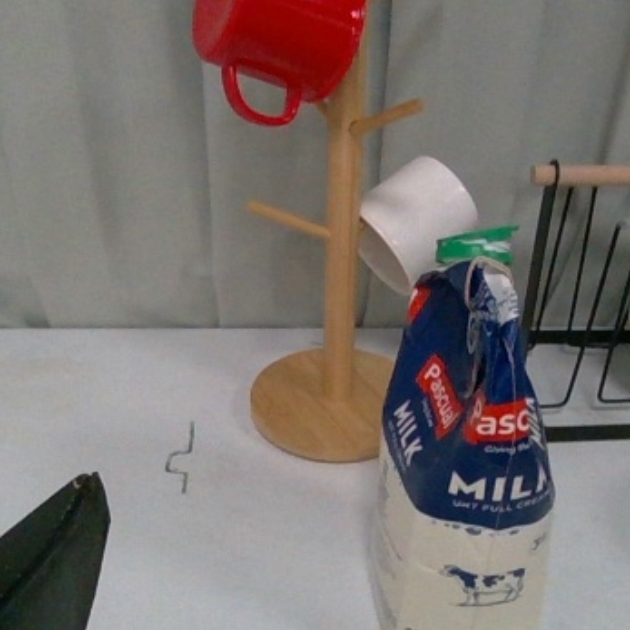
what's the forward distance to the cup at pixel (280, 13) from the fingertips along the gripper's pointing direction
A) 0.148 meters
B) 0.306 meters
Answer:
B
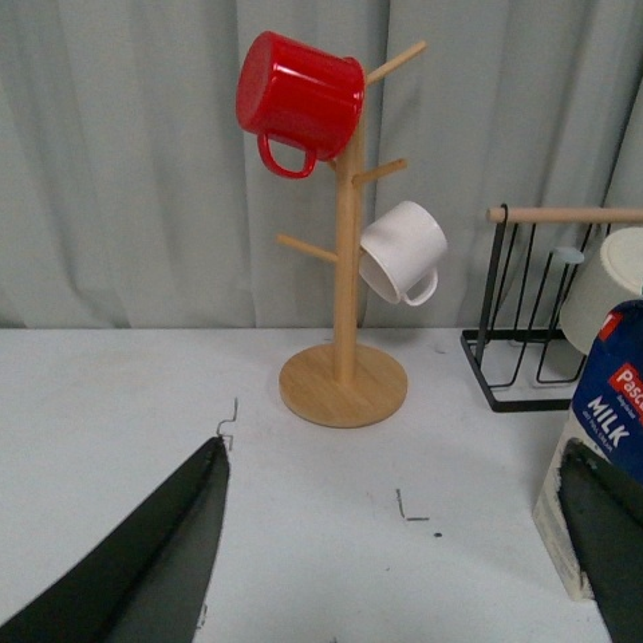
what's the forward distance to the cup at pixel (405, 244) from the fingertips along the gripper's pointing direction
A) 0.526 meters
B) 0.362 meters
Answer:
B
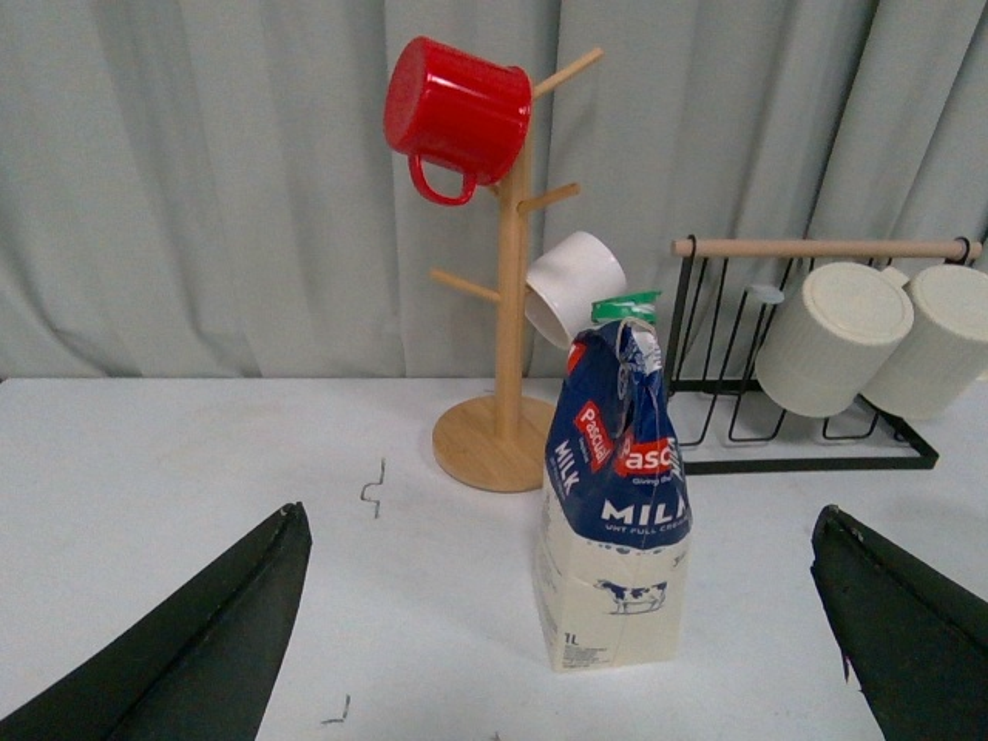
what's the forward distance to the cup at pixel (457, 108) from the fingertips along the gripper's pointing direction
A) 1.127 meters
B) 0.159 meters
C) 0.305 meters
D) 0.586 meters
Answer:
C
